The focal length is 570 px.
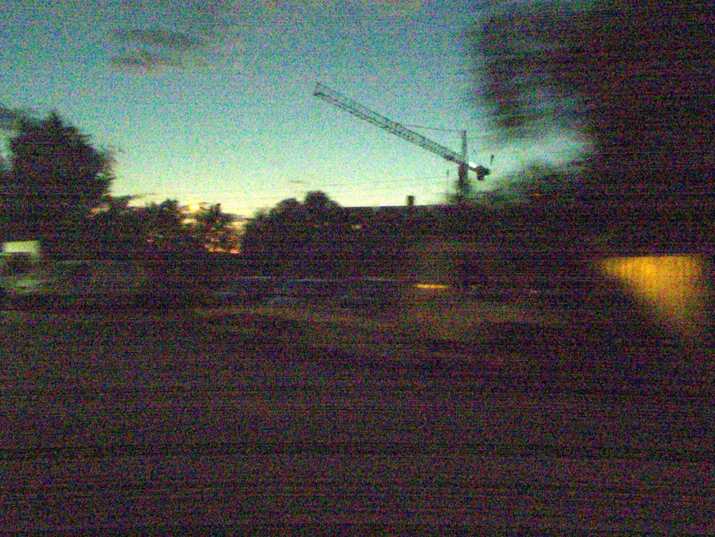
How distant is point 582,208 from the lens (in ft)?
37.7

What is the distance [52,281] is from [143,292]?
12.7 ft

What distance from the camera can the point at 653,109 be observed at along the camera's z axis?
6.97 m

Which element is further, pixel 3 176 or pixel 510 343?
pixel 3 176

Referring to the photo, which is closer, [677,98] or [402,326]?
[677,98]

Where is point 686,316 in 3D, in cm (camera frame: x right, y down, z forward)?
(622, 87, 1125)

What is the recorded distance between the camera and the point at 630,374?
436 inches

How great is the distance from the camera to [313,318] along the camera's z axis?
1014 cm

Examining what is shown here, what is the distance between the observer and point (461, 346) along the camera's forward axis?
892 cm

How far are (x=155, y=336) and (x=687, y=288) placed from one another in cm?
1144

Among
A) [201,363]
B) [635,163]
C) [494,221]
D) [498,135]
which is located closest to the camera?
[635,163]

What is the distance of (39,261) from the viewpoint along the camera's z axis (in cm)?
2154

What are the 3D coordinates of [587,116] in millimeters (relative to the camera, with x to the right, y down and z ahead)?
(3825, -2447, 9785)

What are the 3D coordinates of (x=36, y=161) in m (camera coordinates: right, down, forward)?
(-14.97, -4.76, 25.90)

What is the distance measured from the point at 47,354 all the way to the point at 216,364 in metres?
3.36

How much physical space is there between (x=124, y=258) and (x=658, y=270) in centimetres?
2176

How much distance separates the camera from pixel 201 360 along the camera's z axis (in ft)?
33.8

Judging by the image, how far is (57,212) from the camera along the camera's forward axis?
28.4 meters

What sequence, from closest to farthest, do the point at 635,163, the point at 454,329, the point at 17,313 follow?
1. the point at 635,163
2. the point at 454,329
3. the point at 17,313

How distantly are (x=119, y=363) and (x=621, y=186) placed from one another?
8.62 m

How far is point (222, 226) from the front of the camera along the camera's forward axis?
158 feet

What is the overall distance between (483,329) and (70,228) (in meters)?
23.2

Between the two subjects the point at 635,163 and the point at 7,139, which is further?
the point at 7,139
